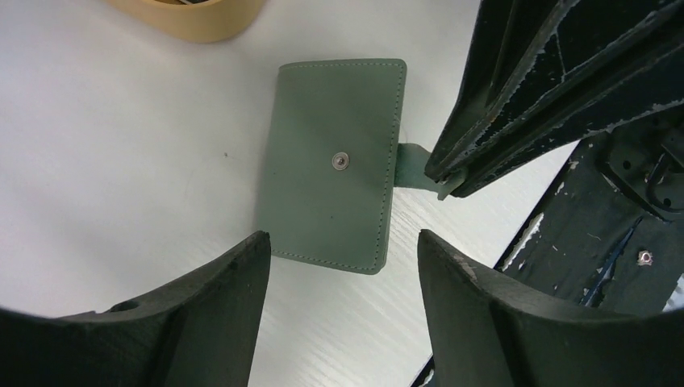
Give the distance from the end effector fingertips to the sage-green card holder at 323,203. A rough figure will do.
About 3 cm straight-line.
